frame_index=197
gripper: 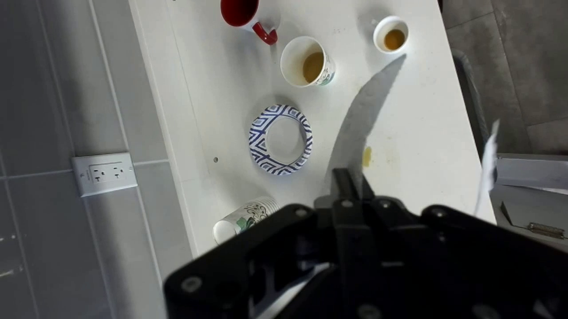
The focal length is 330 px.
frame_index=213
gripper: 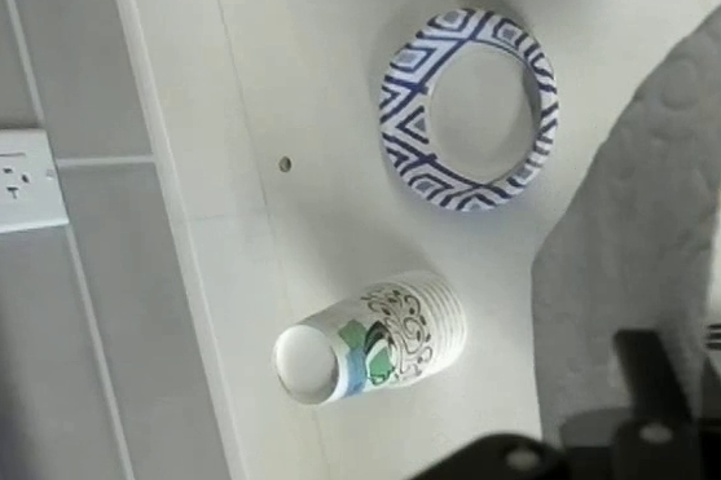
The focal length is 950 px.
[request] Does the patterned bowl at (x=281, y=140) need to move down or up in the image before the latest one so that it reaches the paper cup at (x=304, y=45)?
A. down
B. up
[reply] B.
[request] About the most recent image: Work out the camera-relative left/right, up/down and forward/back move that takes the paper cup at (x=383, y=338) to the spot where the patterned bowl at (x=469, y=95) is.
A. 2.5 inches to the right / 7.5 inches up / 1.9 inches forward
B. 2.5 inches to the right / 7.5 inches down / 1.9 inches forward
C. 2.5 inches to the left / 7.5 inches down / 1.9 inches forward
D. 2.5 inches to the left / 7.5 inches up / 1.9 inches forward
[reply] A.
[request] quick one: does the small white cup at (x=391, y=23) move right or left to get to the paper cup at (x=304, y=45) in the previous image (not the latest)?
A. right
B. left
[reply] B.
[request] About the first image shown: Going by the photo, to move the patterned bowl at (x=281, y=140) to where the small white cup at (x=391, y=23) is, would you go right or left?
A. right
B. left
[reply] A.
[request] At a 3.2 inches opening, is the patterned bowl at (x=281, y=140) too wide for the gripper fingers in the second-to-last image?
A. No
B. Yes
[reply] B.
